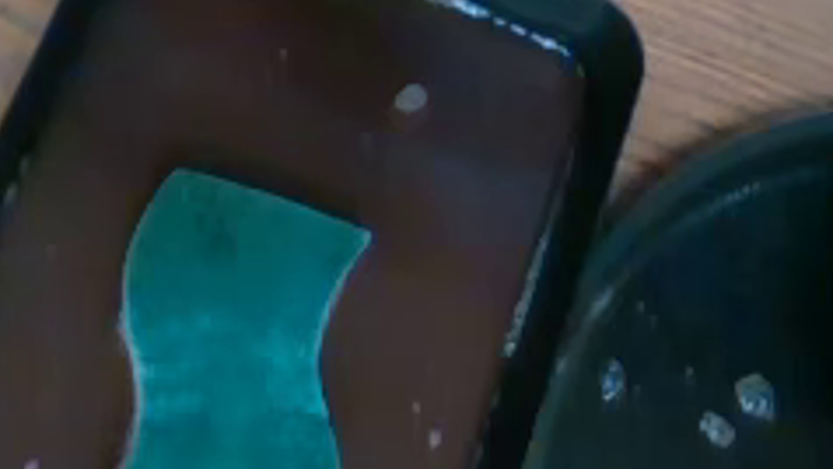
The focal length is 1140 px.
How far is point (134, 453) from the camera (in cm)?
34.8
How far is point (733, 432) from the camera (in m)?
0.40
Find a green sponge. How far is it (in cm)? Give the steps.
Location: (222, 372)
Endpoints: (130, 368), (323, 399)
Size in pixels = √((323 − 130)² + (399 − 368)²) = 195 px
Physical size ≈ 6.2 cm
Distance = focal length × physical size ÷ size in pixels = 1140 × 6.2 ÷ 195 = 36.2 cm
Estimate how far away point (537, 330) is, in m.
0.39
